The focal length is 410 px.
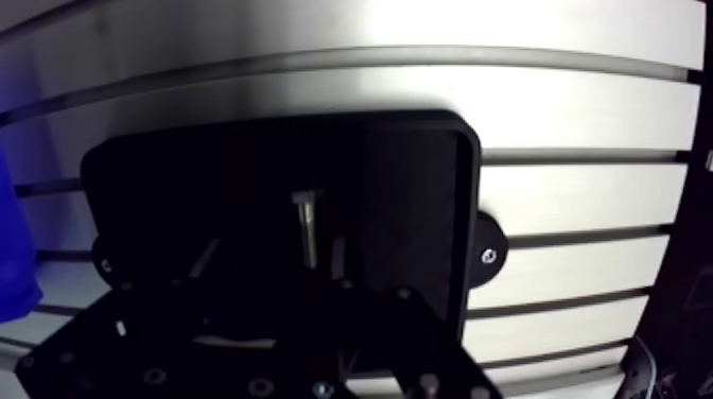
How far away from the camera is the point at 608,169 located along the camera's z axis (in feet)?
0.631

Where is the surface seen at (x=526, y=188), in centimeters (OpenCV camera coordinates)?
(9.1, -1.2, 19.9)

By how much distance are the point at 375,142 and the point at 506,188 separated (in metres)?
0.073

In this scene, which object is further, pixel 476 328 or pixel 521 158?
pixel 476 328

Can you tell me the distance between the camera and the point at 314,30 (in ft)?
0.546

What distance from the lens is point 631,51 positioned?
0.163m

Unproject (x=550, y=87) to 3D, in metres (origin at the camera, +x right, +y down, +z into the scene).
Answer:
(0.096, -0.060, 0.175)

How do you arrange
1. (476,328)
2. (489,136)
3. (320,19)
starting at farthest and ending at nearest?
(476,328), (489,136), (320,19)

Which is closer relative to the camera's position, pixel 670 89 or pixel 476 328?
pixel 670 89

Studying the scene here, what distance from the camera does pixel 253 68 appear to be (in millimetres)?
180

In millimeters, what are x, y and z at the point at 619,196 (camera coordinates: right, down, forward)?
(154, -8, 199)

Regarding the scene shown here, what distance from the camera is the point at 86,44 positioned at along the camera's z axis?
0.544 ft

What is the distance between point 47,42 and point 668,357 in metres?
2.506

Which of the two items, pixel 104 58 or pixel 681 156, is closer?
pixel 104 58

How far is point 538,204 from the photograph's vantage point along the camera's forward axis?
20.2cm

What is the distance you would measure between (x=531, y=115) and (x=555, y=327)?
148mm

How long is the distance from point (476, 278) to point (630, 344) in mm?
186

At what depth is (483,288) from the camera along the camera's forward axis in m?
0.226

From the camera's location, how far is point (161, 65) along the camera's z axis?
17.3 cm

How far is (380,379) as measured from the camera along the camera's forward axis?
10.33 inches

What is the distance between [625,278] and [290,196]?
0.721 feet

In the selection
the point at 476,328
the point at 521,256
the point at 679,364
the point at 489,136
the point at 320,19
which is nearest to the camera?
the point at 320,19

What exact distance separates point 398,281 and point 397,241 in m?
0.025
